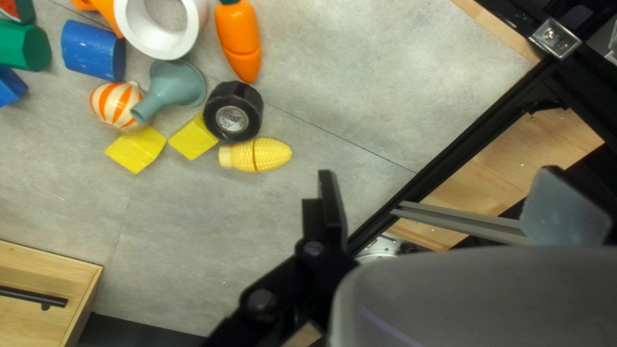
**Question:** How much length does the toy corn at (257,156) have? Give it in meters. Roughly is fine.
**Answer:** approximately 0.08m

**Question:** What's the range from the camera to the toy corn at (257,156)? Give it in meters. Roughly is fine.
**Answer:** approximately 0.37m

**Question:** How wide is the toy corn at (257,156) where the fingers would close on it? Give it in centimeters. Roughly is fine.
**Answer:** approximately 4cm

